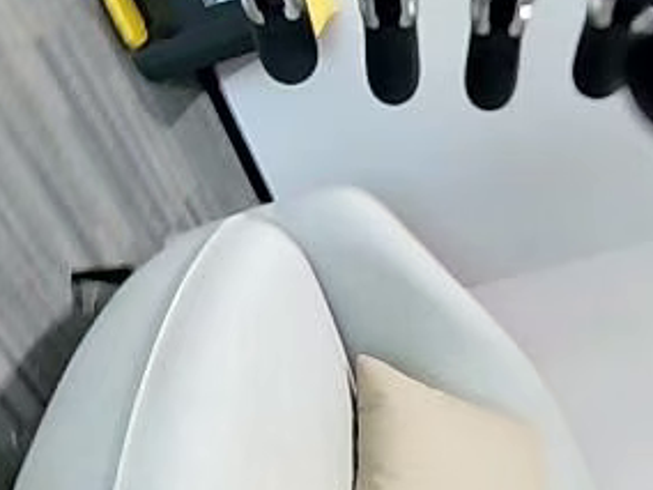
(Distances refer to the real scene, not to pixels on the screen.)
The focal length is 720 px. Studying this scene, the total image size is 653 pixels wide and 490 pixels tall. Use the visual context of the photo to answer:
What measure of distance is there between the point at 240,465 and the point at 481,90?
59.1 cm

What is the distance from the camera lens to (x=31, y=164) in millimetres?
1148

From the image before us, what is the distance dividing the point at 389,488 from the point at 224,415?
0.978 feet

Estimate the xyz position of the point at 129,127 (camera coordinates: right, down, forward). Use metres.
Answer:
(-0.338, -0.213, 1.398)

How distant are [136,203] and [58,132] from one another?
18.1 centimetres

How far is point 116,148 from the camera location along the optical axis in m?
1.343

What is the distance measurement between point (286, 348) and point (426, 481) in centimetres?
27.1

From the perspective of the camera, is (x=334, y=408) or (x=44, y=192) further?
(x=44, y=192)

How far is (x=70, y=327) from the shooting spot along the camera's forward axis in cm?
113.1

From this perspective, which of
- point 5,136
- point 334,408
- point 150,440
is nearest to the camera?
point 150,440

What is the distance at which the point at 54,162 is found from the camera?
3.918ft

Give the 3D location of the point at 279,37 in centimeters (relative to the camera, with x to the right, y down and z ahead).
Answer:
(-1.0, -4.6, 16.3)

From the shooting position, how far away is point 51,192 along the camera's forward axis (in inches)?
46.14

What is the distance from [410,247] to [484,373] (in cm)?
23.1

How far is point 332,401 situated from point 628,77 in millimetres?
868

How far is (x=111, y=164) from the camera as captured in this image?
131.6cm

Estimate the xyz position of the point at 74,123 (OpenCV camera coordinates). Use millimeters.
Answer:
(-384, -196, 1258)

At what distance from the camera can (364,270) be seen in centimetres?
108.3

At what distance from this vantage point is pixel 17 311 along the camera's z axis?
3.470 ft

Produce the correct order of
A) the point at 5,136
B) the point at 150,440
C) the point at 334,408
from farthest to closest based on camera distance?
1. the point at 5,136
2. the point at 334,408
3. the point at 150,440

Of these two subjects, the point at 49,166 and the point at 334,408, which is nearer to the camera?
the point at 334,408

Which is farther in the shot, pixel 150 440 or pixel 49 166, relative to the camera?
pixel 49 166

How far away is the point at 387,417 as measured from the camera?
1010mm
